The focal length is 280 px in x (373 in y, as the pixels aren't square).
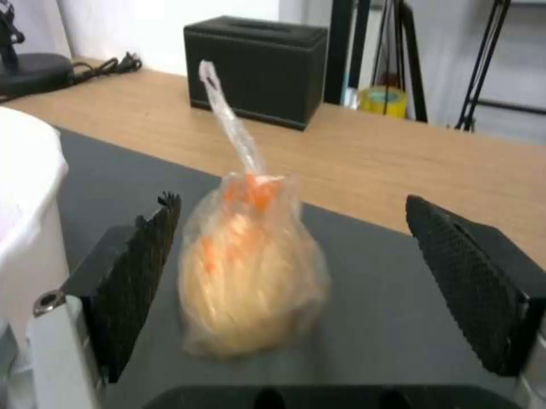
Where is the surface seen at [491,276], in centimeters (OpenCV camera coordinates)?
(6.3, 1.6, 7.9)

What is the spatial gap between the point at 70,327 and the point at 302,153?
32.5cm

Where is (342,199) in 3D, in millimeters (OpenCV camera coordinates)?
(76, -3, 305)

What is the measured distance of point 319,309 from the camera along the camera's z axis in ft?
0.671

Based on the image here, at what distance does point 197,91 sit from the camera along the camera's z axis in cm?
44.8

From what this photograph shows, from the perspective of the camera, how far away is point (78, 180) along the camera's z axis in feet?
0.993

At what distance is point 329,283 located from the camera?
8.83 inches

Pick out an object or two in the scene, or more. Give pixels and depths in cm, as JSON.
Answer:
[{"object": "black box", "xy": [256, 68], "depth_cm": 39.9}, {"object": "small knotted bag", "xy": [251, 273], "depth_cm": 15.6}]

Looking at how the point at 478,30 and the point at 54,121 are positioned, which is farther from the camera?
the point at 478,30

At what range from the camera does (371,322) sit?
0.665 feet

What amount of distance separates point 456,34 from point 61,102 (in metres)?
2.613

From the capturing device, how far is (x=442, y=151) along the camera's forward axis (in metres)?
0.398

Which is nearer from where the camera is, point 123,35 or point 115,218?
point 115,218

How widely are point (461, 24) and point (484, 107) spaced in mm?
553

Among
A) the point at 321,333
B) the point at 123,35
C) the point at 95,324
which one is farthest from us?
the point at 123,35

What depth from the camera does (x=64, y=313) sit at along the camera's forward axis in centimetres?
6.7

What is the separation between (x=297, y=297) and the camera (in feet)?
0.518

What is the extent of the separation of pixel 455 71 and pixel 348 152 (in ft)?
8.044
